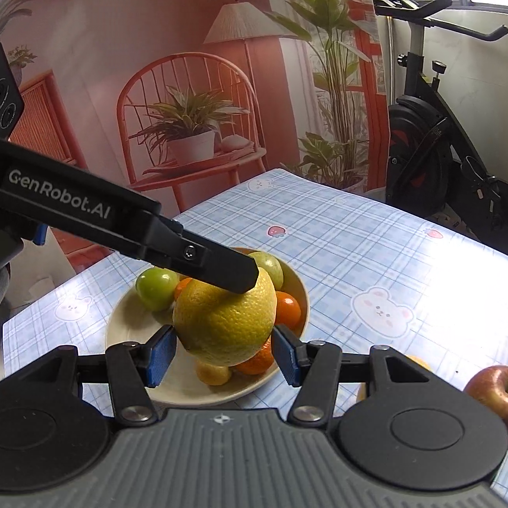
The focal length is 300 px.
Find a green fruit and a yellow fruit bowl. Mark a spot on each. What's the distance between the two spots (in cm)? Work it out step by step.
Green fruit: at (274, 263), depth ≈ 27.9 cm
Yellow fruit bowl: at (131, 321), depth ≈ 30.2 cm
Gap in the image plane ≈ 15.8 cm
Depth gap = 30.2 − 27.9 = 2.3 cm
Straight-line distance = √(gap in the image plane² + depth gap²) = √(15.8² + 2.3²) = 16.0 cm
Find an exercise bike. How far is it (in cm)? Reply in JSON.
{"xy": [435, 168], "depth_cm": 85.5}
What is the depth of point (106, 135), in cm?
79.4
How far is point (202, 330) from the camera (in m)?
0.133
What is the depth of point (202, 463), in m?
0.044
